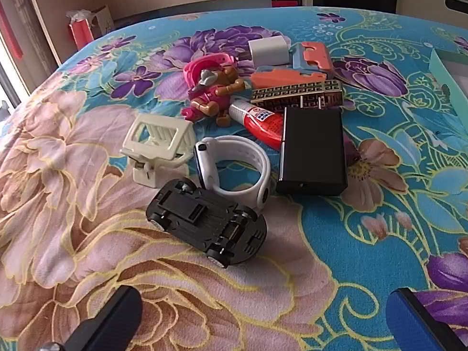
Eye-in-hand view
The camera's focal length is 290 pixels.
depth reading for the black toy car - 6.3 inches
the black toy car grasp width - 1.3 inches
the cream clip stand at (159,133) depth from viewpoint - 8.6 inches
